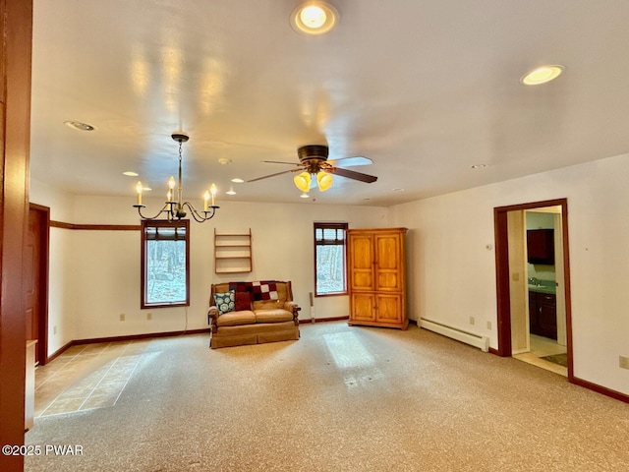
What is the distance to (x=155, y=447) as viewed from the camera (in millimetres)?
2393

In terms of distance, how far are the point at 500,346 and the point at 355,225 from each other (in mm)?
3476

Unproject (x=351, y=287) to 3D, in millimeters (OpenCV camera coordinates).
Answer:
(731, 1023, 6066)

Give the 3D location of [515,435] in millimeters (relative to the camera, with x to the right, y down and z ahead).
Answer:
(1634, 1618, 2486)

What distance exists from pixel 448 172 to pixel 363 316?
10.8ft

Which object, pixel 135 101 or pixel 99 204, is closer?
pixel 135 101

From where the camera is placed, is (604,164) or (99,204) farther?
(99,204)

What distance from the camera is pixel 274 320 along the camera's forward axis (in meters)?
5.03

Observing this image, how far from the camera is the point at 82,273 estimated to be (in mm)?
5047

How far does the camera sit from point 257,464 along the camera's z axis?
86.7 inches

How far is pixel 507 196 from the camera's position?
4184 mm

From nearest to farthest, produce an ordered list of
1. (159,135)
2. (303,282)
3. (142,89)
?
1. (142,89)
2. (159,135)
3. (303,282)

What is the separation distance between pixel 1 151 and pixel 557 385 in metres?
4.64

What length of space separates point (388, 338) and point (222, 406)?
303 centimetres

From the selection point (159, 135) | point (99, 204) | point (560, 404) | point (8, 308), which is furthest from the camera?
point (99, 204)

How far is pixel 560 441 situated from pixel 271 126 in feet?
10.8

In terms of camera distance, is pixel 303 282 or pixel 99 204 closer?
pixel 99 204

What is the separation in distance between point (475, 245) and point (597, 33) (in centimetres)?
381

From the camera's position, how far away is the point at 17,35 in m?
0.65

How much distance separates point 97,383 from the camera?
3.52 metres

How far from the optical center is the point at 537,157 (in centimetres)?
312

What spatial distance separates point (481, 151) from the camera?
9.55ft

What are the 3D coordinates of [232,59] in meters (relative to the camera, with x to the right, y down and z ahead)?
(-0.39, -0.83, 1.44)
